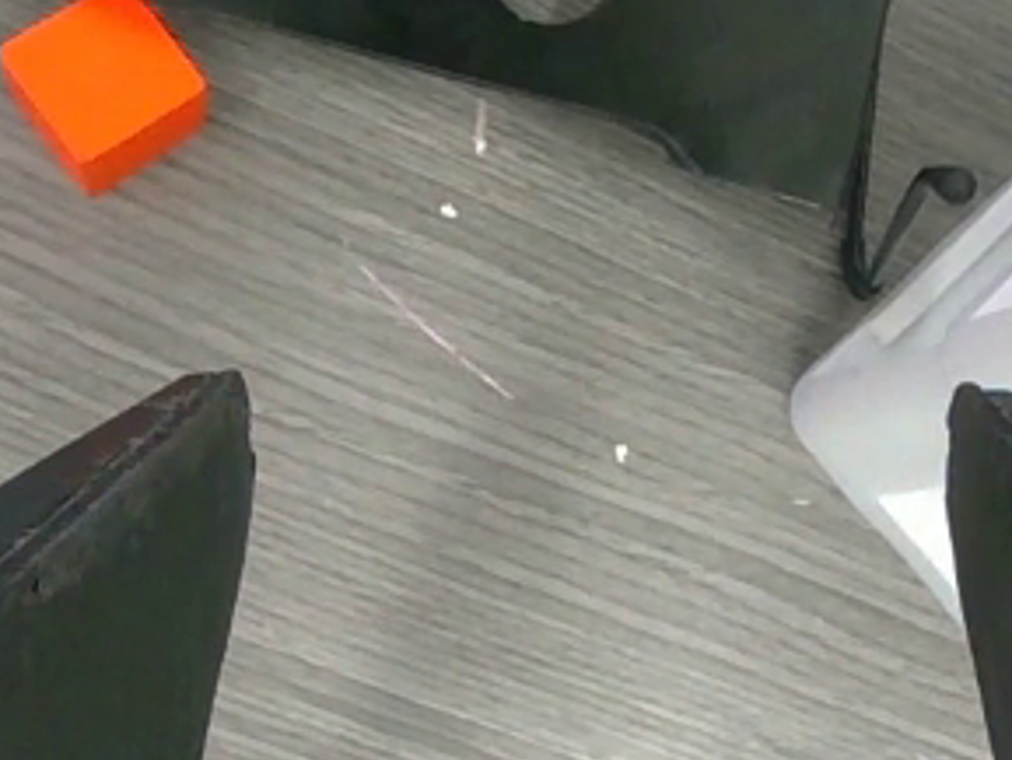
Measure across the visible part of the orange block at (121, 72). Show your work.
True span ≈ 2.6 cm
Edges: (39, 128), (173, 38)
Span in pixels = √((173 - 39)² + (128 - 38)²) = 161 px
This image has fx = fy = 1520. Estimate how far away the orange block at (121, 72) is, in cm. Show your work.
Depth = focal length · true span / span in pixels = 1520 · 2.6 / 161 = 24.5 cm
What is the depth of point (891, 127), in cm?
31.2
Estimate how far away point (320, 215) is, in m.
0.277
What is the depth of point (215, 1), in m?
0.258
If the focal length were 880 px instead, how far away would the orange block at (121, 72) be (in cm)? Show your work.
Depth = focal length · true span / span in pixels = 880 · 2.6 / 161 = 14.2 cm
